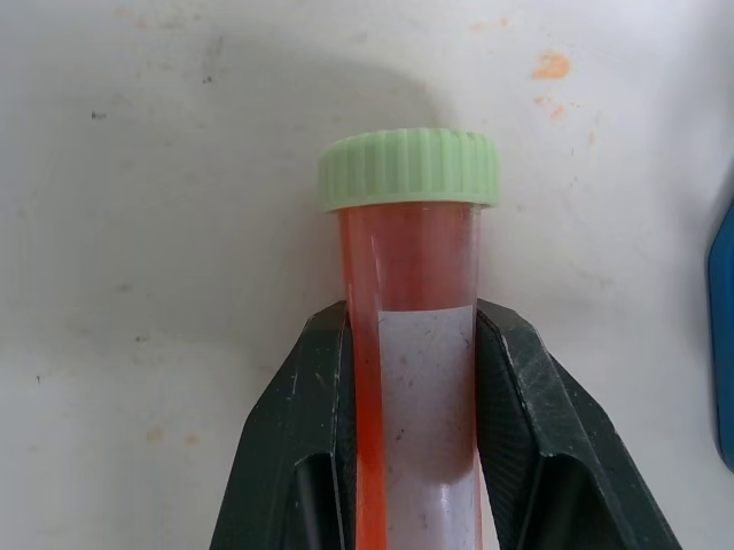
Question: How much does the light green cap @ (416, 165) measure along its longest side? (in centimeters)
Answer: around 3.2 cm

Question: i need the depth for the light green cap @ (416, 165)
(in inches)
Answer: around 2.9 in

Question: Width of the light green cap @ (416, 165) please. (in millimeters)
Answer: around 11 mm

